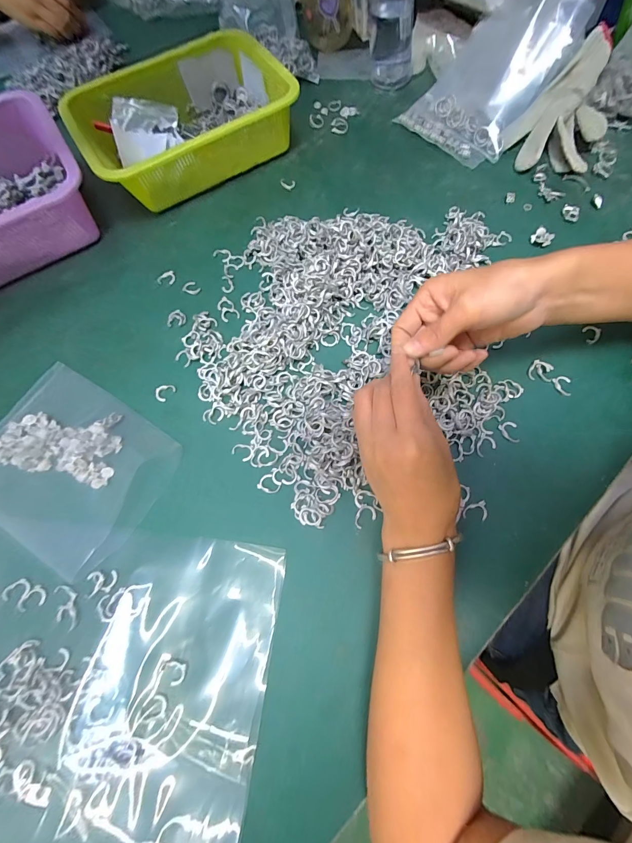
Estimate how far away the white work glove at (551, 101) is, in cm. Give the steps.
Endpoints: (610, 30), (504, 150)
Actual span ≈ 21.1 cm
Span in pixels = √((610 − 504)² + (150 − 30)²) = 160 px
Focal length ≈ 340 px
Distance = focal length × actual span / span in pixels = 340 × 21.1 / 160 = 44.8 cm
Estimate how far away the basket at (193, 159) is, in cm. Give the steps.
Endpoints: (88, 166), (287, 70)
Actual span ≈ 29.6 cm
Span in pixels = √((287 − 88)² + (166 − 70)²) = 221 px
Distance = focal length × actual span / span in pixels = 340 × 29.6 / 221 = 45.5 cm
